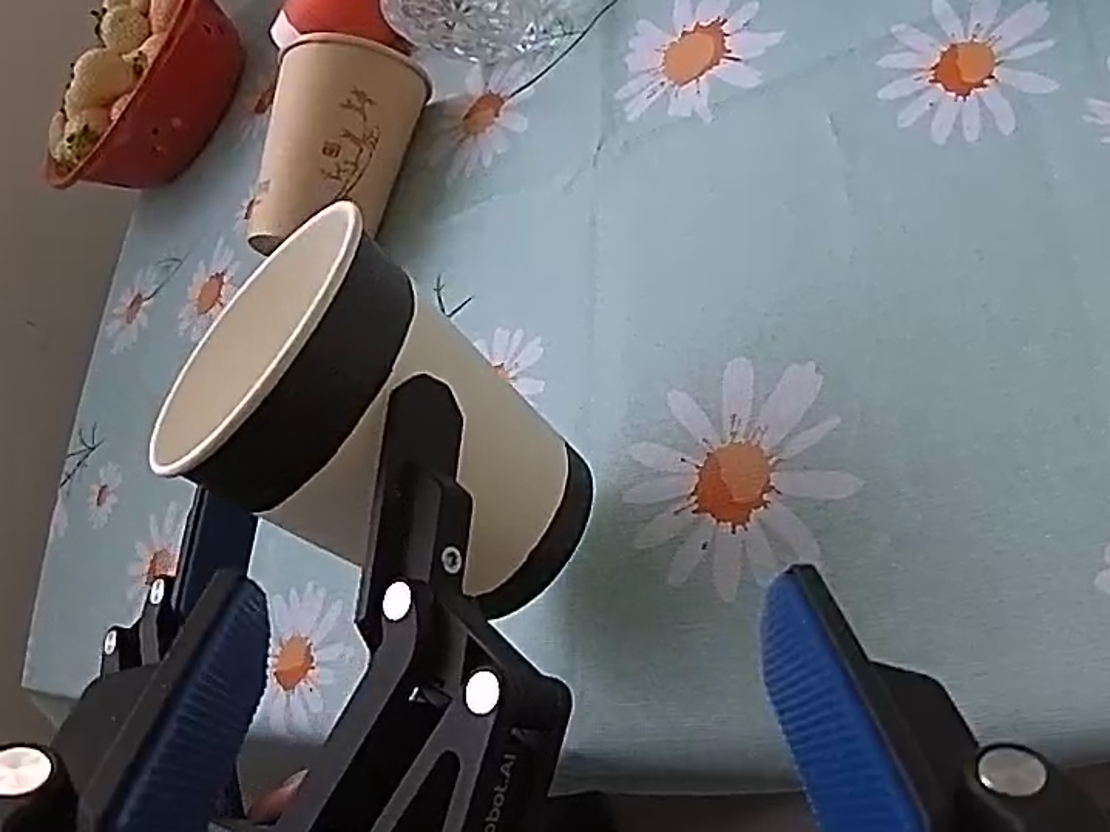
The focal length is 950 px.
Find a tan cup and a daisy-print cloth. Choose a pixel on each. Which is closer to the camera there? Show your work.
Tan cup: pixel (351, 96), depth ~ 37.5 cm
Daisy-print cloth: pixel (1072, 284), depth ~ 19.5 cm
Depths: 19.5 < 37.5
Closer to the camera: daisy-print cloth
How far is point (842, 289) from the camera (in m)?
0.241
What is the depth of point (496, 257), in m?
0.347
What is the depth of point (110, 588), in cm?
46.5
